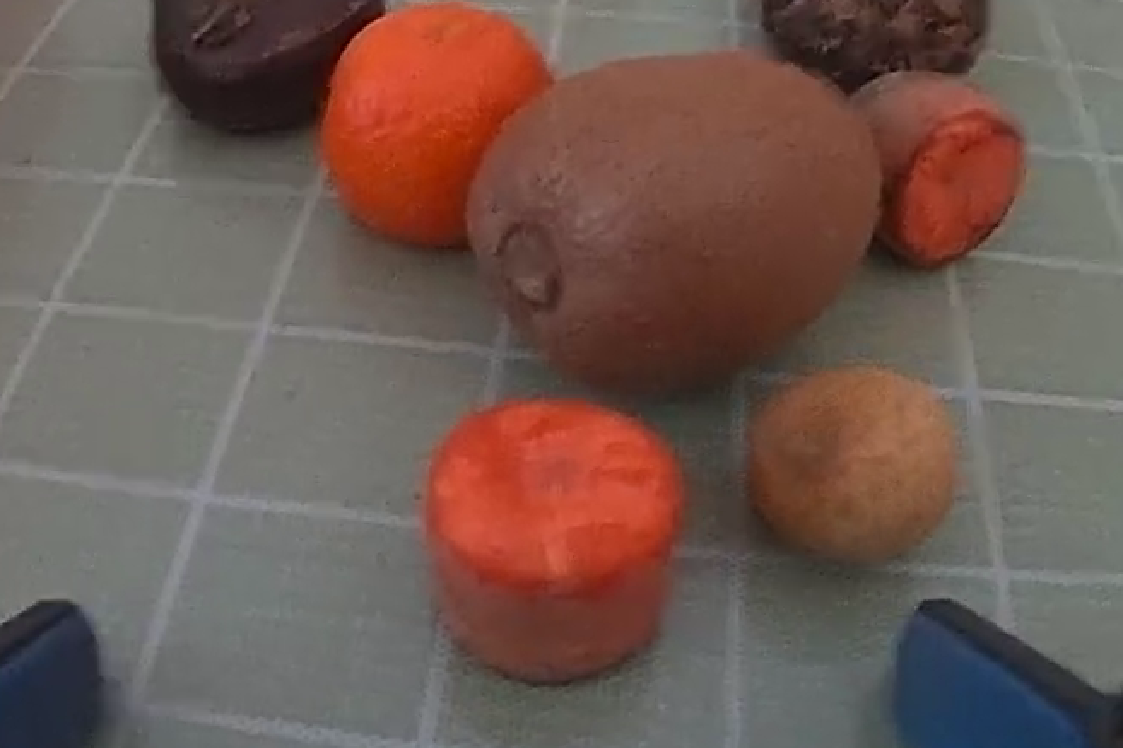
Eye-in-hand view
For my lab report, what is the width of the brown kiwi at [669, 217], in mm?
About 54 millimeters.
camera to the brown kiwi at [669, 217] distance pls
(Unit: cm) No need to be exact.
The depth is 16 centimeters.
